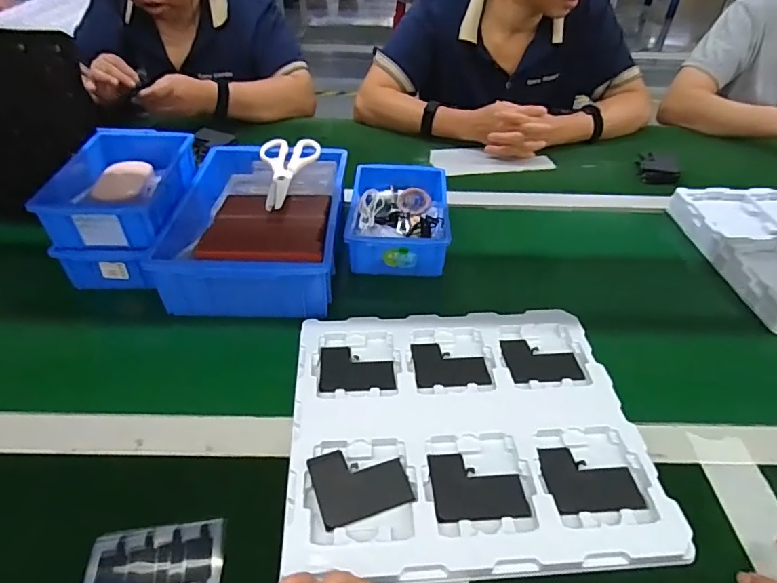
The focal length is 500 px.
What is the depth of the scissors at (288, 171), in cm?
68.9
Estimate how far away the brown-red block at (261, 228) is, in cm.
60.4
